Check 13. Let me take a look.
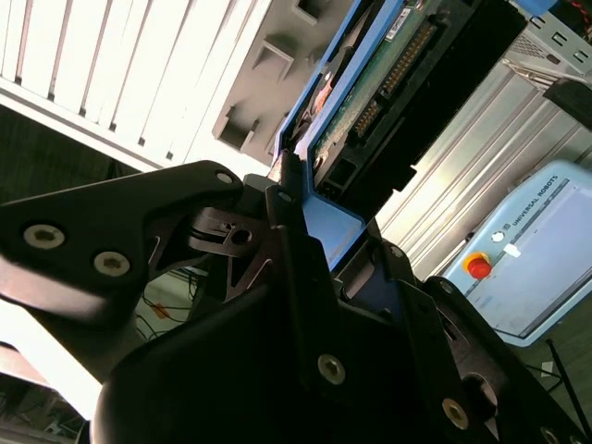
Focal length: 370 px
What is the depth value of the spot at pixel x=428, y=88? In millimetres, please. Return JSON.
{"result_mm": 114}
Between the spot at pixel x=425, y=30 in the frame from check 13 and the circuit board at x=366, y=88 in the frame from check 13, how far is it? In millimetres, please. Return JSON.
{"result_mm": 25}
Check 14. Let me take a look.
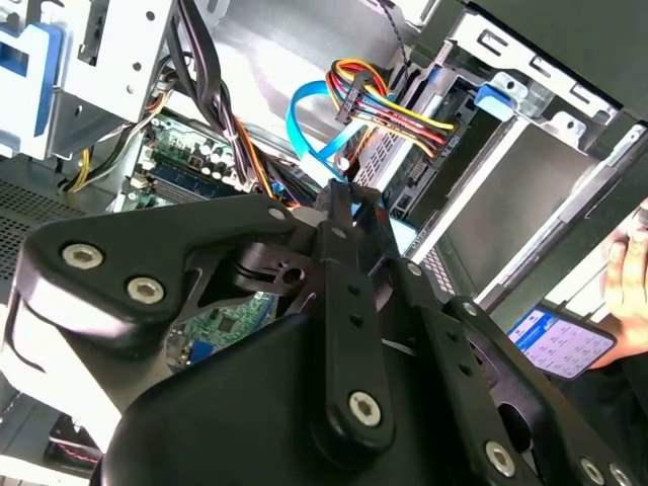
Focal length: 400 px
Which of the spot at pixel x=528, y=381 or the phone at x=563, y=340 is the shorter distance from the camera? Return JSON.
{"result": "spot at pixel x=528, y=381"}
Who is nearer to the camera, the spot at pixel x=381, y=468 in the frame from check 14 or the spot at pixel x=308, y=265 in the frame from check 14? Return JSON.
{"result": "spot at pixel x=381, y=468 in the frame from check 14"}
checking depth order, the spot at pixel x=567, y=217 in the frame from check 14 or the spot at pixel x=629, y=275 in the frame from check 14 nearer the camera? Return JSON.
{"result": "spot at pixel x=567, y=217 in the frame from check 14"}
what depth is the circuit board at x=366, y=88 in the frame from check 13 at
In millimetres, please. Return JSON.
{"result_mm": 127}
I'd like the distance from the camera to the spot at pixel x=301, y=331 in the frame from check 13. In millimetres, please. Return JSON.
{"result_mm": 71}
